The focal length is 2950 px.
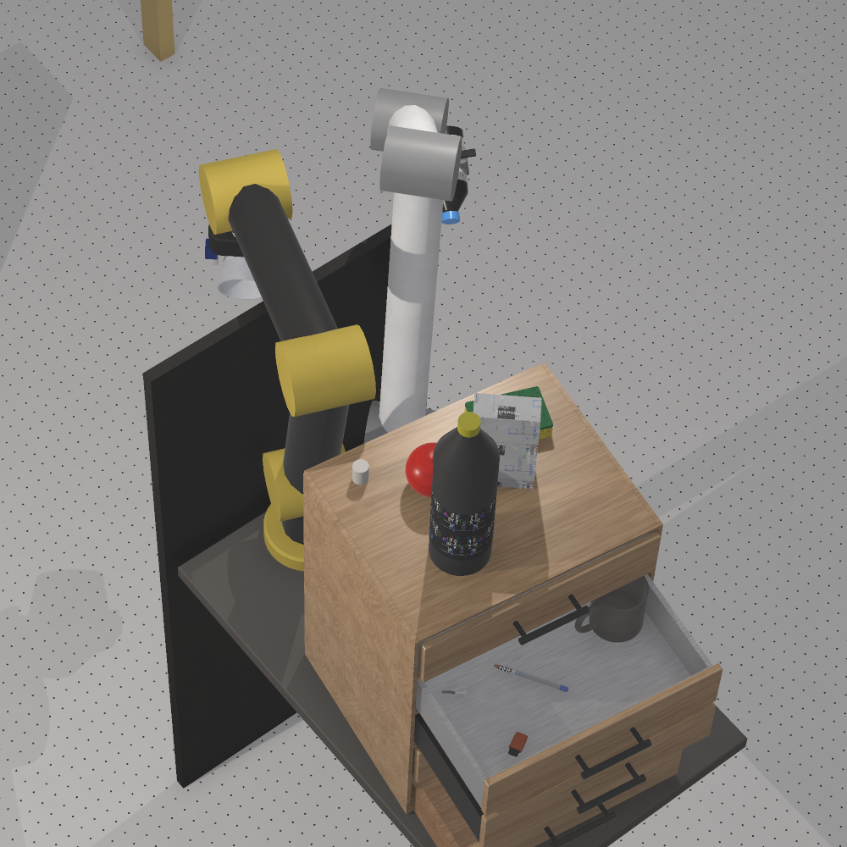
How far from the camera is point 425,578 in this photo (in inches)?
160.84

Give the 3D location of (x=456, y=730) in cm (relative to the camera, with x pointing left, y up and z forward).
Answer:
(-4.6, -43.4, 417.2)

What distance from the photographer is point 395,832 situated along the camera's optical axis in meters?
5.268

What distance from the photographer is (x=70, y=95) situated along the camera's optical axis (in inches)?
245.63

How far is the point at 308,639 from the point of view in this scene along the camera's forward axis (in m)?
4.532

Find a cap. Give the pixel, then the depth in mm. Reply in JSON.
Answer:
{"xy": [360, 472], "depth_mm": 4146}

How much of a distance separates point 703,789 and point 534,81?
171.3cm

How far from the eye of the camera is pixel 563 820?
438.4cm

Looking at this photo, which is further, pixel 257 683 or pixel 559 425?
pixel 257 683

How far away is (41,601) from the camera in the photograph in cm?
552.1

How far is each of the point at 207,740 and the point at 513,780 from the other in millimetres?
1288

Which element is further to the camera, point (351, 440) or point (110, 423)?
point (110, 423)

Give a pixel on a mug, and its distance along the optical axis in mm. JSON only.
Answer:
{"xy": [617, 612], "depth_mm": 4195}

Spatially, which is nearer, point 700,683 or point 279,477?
point 700,683

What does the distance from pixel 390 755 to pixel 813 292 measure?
197.1cm

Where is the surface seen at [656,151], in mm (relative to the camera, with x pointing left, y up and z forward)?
(-488, 571, 6197)

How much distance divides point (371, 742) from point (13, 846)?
1051mm

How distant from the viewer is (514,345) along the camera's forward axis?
5894 mm

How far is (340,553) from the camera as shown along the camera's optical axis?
13.695 ft
